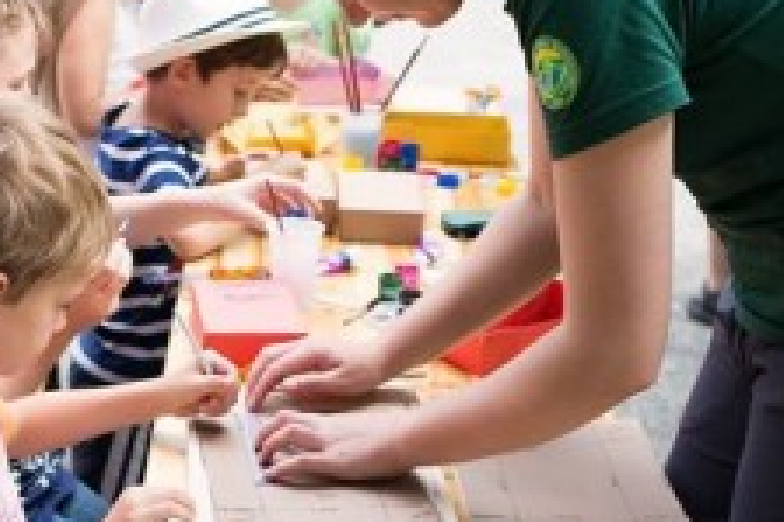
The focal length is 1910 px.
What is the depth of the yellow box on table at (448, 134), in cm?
331.1
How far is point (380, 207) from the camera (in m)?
2.82
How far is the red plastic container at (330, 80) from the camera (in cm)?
380.9
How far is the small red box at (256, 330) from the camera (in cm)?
238.3
